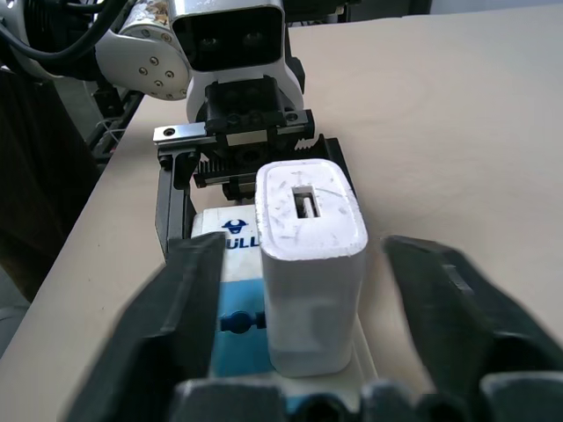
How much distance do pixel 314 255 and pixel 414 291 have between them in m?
0.030

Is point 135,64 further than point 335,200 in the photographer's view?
Yes

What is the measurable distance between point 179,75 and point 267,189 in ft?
0.527

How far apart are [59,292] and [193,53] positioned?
12.7 centimetres

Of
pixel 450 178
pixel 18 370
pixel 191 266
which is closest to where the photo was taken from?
pixel 191 266

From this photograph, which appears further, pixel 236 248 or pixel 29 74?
pixel 29 74

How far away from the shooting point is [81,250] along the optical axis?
0.184 metres

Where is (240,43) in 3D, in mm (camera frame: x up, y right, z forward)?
(68, -15, 141)

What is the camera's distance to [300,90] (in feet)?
0.650

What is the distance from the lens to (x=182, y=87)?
0.757 feet

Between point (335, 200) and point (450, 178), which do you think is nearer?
point (335, 200)

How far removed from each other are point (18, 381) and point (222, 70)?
0.492 ft

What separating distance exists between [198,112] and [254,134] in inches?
1.44

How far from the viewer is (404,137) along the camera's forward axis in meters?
0.255

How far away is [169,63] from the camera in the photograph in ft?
0.710

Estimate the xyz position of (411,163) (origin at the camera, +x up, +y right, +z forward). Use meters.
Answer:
(0.030, 0.088, 0.227)

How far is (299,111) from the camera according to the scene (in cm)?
16.3

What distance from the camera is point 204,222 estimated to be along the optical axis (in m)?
0.142

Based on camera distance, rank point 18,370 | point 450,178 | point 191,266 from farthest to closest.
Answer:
point 450,178
point 18,370
point 191,266

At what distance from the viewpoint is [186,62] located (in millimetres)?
217

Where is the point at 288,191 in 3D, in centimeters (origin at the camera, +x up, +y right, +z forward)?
(0.5, 0.4, 9.8)

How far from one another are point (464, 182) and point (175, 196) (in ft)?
0.554

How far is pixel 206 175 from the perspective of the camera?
0.568 ft
